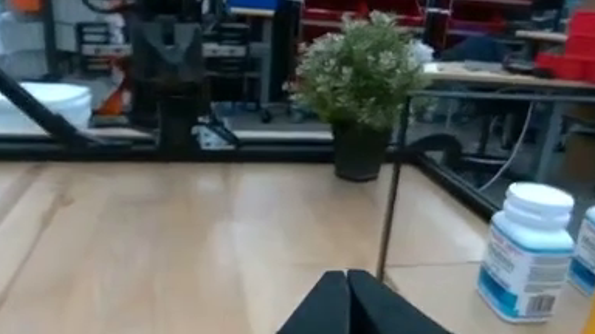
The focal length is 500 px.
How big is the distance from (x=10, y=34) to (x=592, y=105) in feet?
11.591

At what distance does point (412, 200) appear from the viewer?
25.63 inches

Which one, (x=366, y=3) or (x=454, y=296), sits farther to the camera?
(x=366, y=3)

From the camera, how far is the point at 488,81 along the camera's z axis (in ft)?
9.077

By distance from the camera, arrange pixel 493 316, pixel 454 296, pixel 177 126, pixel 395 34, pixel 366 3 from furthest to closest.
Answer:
pixel 366 3 > pixel 177 126 > pixel 395 34 > pixel 454 296 > pixel 493 316

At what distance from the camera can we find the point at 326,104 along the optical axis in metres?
0.634

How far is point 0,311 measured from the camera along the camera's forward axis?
369mm

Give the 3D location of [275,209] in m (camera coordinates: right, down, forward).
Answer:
(-0.027, 0.051, 0.591)

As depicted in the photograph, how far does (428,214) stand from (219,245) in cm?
26.7

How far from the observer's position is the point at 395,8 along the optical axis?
4971mm

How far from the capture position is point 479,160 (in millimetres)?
3493

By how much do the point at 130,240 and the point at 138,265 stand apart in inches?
2.04

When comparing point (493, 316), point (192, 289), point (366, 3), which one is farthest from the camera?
point (366, 3)

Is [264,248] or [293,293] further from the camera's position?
[264,248]

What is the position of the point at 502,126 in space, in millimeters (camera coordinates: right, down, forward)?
(1529, -301, 3777)

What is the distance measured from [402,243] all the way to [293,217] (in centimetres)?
12.6

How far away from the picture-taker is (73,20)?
8.614ft

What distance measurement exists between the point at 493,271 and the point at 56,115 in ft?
1.974

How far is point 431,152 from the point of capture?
0.808 m

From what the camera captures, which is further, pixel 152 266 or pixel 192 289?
pixel 152 266

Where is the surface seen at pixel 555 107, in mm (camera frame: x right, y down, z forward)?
(1640, -376, 3227)

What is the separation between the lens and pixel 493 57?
3.376 meters

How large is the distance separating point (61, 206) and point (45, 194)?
4.6cm
